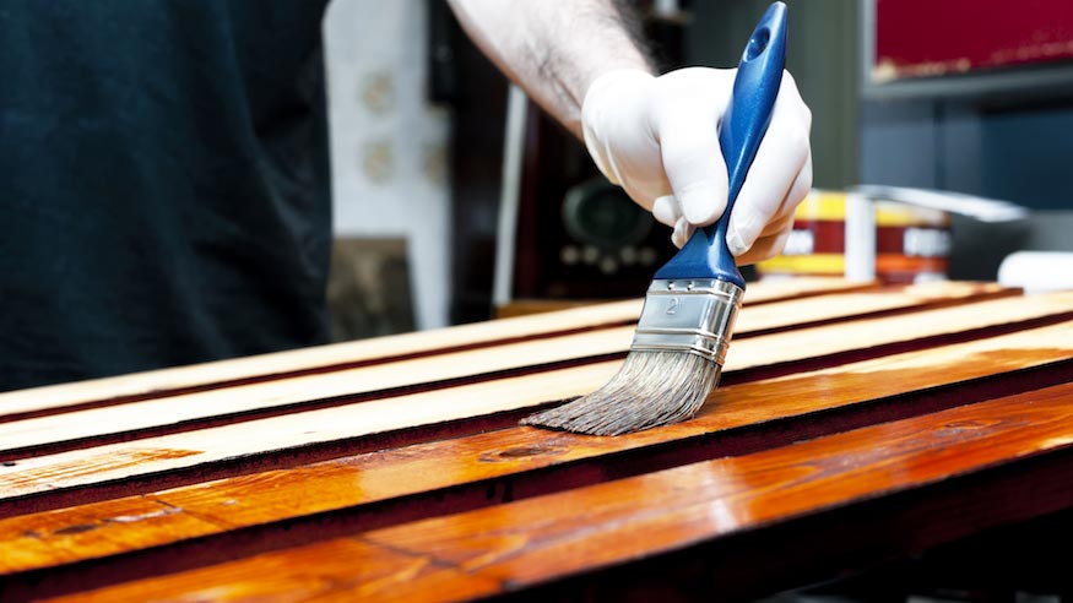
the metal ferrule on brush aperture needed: 0.047 m.
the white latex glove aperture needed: 0.082 m.
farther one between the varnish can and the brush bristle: The varnish can.
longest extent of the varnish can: 0.134 m.
